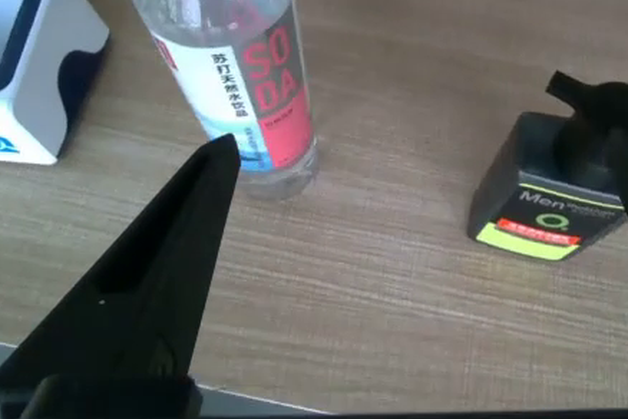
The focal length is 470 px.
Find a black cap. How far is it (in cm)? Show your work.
Location: (611, 105)
Endpoints: (592, 188), (610, 82)
Span in pixels = √((610 - 592)² + (188 - 82)²) = 108 px
Physical span ≈ 4.4 cm
Distance = focal length · physical span / span in pixels = 470 · 4.4 / 108 = 19.1 cm
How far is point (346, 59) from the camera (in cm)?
35.3
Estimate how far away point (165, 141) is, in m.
0.314
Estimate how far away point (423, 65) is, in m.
0.356
